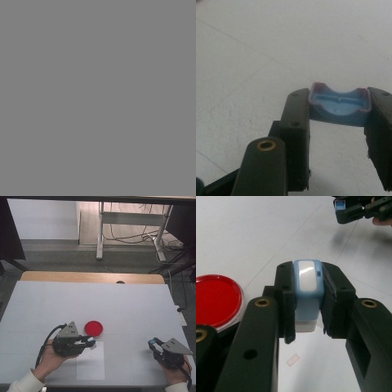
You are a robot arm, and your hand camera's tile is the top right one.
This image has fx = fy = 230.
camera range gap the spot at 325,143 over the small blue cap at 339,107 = 6.8 centimetres
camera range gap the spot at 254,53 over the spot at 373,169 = 6.0 centimetres
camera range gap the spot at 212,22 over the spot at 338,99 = 14.0 centimetres
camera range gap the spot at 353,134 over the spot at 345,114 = 7.5 centimetres
